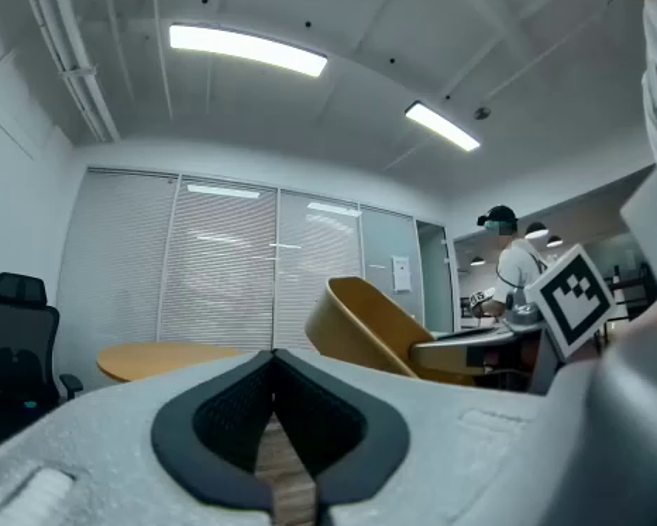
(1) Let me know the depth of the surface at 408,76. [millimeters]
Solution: Looks like 2195 millimeters.
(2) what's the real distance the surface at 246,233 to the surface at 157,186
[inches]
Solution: I'd say 42.4 inches.
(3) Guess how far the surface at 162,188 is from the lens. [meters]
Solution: It's roughly 1.657 meters from the lens.
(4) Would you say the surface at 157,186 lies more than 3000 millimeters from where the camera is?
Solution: no
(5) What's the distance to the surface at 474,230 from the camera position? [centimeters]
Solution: Its depth is about 351.9 centimeters.
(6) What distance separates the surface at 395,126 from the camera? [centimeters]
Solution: It's 294.4 centimeters away.
